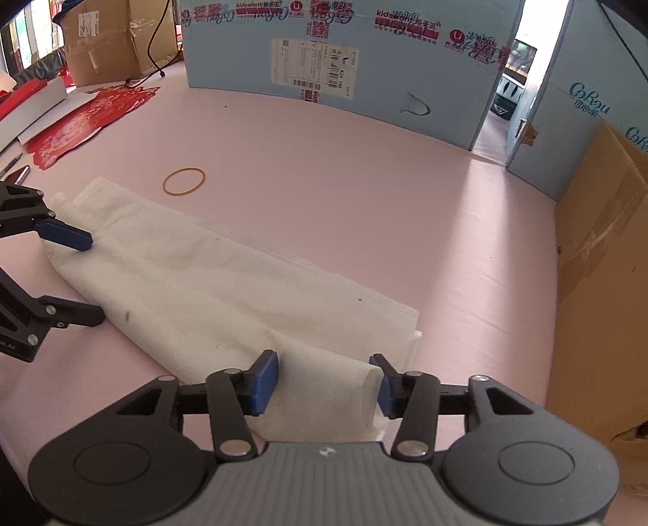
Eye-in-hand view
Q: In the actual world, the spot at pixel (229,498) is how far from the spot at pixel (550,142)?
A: 41.3 cm
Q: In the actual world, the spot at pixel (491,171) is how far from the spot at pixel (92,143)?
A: 55.5 cm
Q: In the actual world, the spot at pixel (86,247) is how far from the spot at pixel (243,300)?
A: 16.0 cm
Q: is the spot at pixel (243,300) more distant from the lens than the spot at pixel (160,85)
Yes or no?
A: no
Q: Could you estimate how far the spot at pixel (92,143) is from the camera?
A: 31.0 cm
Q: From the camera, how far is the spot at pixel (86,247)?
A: 20.0 cm
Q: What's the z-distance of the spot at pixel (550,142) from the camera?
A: 25.6 cm
